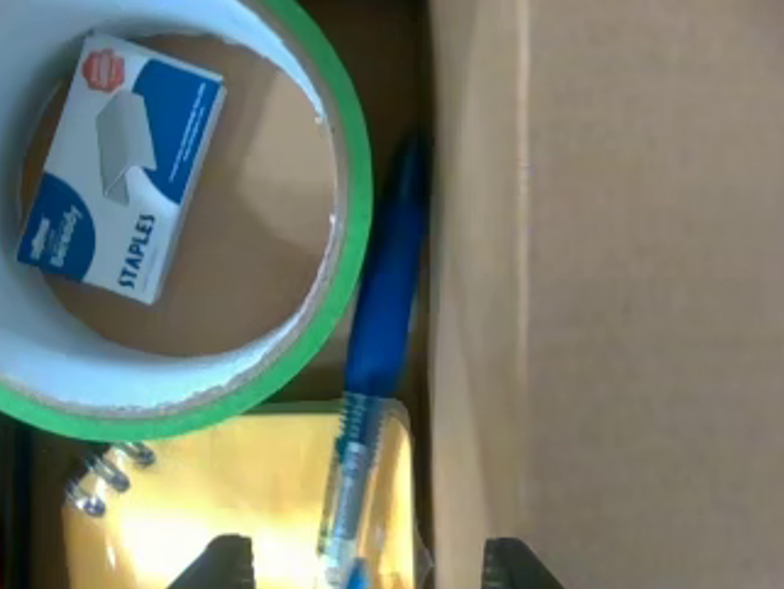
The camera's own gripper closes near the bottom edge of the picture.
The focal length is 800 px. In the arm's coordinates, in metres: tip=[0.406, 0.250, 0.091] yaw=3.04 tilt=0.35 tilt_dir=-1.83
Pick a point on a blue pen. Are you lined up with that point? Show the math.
Blue pen: pixel (377, 372)
Spot straight below the gripper: (351, 417)
Offset right in the image ≈ 0.005 m
Offset up in the image ≈ 0.009 m
Image right, in the arm's axes = (cos(yaw), sin(yaw)) = (cos(3.04), sin(3.04)) = (-0.995, 0.101)
Image up, in the arm's axes = (-sin(yaw), cos(yaw)) = (-0.101, -0.995)
Move = offset right × image right + offset up × image up = 0.005 × (-0.995, 0.101) + 0.009 × (-0.101, -0.995) = (-0.006, -0.008) m
New position = tip + move = (0.406, 0.250) + (-0.006, -0.008) = (0.400, 0.242) m
Length of the move = √((-0.006)² + (-0.008)²) = 0.010 m
Lined up (within 0.02 m)? 0.010 < 0.02, so yes
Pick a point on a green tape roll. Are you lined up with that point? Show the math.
Green tape roll: pixel (294, 262)
Spot straight below the gripper: (351, 417)
Offset right in the image ≈ -0.013 m
Offset up in the image ≈ 0.031 m
Image right, in the arm's axes = (cos(yaw), sin(yaw)) = (cos(3.04), sin(3.04)) = (-0.995, 0.101)
Image up, in the arm's axes = (-sin(yaw), cos(yaw)) = (-0.101, -0.995)
Move = offset right × image right + offset up × image up = -0.013 × (-0.995, 0.101) + 0.031 × (-0.101, -0.995) = (0.010, -0.032) m
New position = tip + move = (0.406, 0.250) + (0.010, -0.032) = (0.416, 0.218) m
Length of the move = √(0.010² + (-0.032)²) = 0.034 m
Lined up (within 0.02 m)? 0.034 ≥ 0.02, so no
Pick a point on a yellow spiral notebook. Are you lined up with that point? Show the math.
Yellow spiral notebook: pixel (172, 541)
Spot straight below the gripper: (351, 417)
Offset right in the image ≈ -0.040 m
Offset up in the image ≈ -0.030 m
Image right, in the arm's axes = (cos(yaw), sin(yaw)) = (cos(3.04), sin(3.04)) = (-0.995, 0.101)
Image up, in the arm's axes = (-sin(yaw), cos(yaw)) = (-0.101, -0.995)
Move = offset right × image right + offset up × image up = -0.040 × (-0.995, 0.101) + (-0.030) × (-0.101, -0.995) = (0.043, 0.026) m
New position = tip + move = (0.406, 0.250) + (0.043, 0.026) = (0.449, 0.276) m
Length of the move = √(0.043² + 0.026²) = 0.050 m
Lined up (within 0.02 m)? 0.050 ≥ 0.02, so no
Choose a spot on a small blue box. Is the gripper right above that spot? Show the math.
Small blue box: pixel (118, 167)
Spot straight below the gripper: (351, 417)
Offset right in the image ≈ -0.051 m
Offset up in the image ≈ 0.052 m
Image right, in the arm's axes = (cos(yaw), sin(yaw)) = (cos(3.04), sin(3.04)) = (-0.995, 0.101)
Image up, in the arm's axes = (-sin(yaw), cos(yaw)) = (-0.101, -0.995)
Move = offset right × image right + offset up × image up = -0.051 × (-0.995, 0.101) + 0.052 × (-0.101, -0.995) = (0.045, -0.057) m
New position = tip + move = (0.406, 0.250) + (0.045, -0.057) = (0.451, 0.193) m
Length of the move = √(0.045² + (-0.057)²) = 0.073 m
Lined up (within 0.02 m)? 0.073 ≥ 0.02, so no
